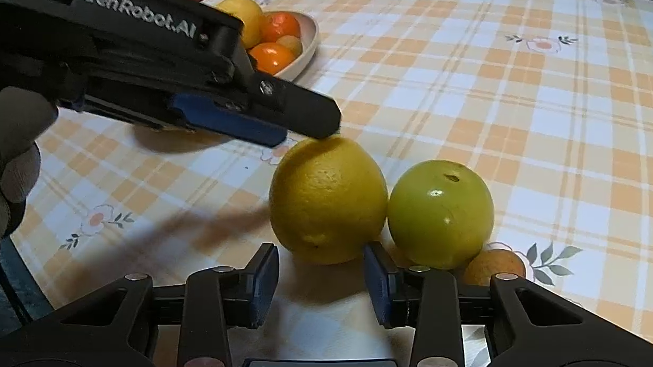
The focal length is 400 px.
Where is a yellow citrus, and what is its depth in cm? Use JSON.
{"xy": [327, 199], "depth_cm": 14.3}
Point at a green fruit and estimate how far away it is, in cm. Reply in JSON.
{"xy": [439, 212], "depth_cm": 15.1}
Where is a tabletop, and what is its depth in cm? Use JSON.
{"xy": [552, 106], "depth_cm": 23.7}
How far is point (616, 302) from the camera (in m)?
0.132
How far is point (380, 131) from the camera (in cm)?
26.1
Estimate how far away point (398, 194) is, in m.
0.163
